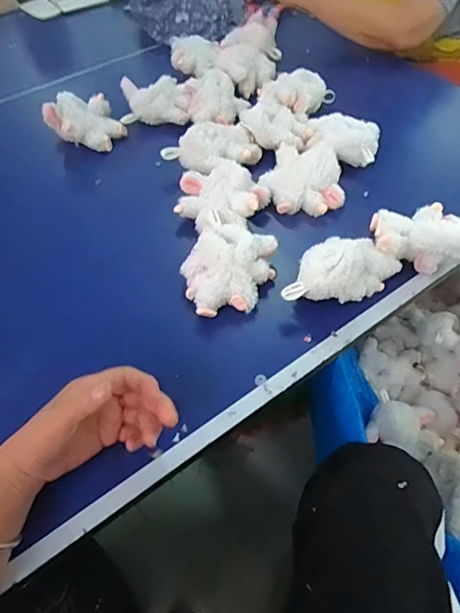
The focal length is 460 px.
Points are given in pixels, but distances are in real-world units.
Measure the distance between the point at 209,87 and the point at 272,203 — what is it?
0.266 m

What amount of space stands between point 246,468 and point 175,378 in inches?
22.40

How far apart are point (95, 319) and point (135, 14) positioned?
73.4cm

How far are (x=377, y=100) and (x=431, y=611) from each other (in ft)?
2.626

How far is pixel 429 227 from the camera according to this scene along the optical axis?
53.7 cm

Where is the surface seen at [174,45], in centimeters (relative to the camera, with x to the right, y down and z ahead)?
(-10.3, -48.0, 84.2)

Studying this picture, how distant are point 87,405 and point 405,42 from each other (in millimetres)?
851

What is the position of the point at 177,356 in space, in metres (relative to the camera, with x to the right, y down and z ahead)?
(-0.058, 0.056, 0.509)

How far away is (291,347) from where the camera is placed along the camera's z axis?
51.2 centimetres

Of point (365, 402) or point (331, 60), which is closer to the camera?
point (365, 402)

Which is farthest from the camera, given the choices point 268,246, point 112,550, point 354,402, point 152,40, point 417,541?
point 152,40

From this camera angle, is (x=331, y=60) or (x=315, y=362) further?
(x=331, y=60)

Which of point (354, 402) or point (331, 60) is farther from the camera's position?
point (331, 60)

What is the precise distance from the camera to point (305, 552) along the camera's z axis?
1.657ft

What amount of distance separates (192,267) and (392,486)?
327 millimetres

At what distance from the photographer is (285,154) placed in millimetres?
643

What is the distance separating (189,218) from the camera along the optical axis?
61.8cm

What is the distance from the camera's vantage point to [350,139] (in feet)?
2.160

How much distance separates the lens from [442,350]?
0.818 m

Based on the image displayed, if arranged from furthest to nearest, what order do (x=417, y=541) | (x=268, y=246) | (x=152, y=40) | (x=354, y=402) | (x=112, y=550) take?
(x=152, y=40) > (x=112, y=550) > (x=354, y=402) > (x=268, y=246) > (x=417, y=541)

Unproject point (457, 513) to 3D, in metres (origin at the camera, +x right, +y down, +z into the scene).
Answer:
(0.309, 0.280, 0.614)

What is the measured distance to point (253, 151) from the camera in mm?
670

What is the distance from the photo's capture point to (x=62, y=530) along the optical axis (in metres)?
0.404
